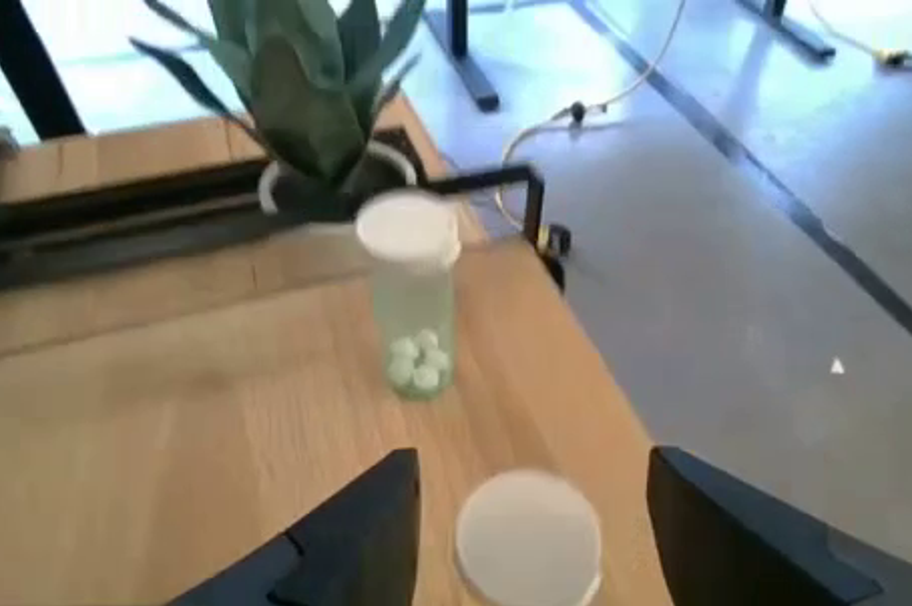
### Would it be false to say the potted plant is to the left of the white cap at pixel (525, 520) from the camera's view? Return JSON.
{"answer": "no"}

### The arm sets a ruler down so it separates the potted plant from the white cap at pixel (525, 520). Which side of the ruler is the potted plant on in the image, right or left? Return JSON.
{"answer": "left"}

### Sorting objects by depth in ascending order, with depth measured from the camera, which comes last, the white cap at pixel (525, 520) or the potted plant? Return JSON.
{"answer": "the potted plant"}

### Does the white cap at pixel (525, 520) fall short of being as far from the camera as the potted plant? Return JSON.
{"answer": "yes"}

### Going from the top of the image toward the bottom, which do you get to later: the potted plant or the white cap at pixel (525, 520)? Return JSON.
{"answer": "the white cap"}

